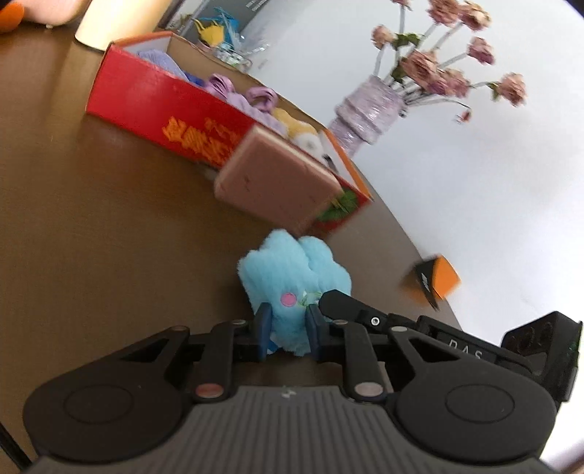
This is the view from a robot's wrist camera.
Q1. is point (x=100, y=172) closer than 7 centimeters to the camera
A1. No

Q2. What distance separates point (x=464, y=137) from the camera? Report lengths in centimeters. Leave out the unit.
A2. 60.4

Q3. Please tell me whether point (x=198, y=395) or point (x=302, y=220) is farther from the camera.
A3. point (x=302, y=220)

Q4. how far away is point (x=208, y=330) from the camera in this shot
Report lengths in centimeters. Leave out the unit.
A4. 15.0

Q5. How do point (x=207, y=177) and point (x=383, y=205) compare, which is closer to the camera?
A5. point (x=207, y=177)

Q6. how far is it point (x=207, y=177) to point (x=208, y=330)
Report lengths in centimeters. Leave out the unit.
A6. 15.5

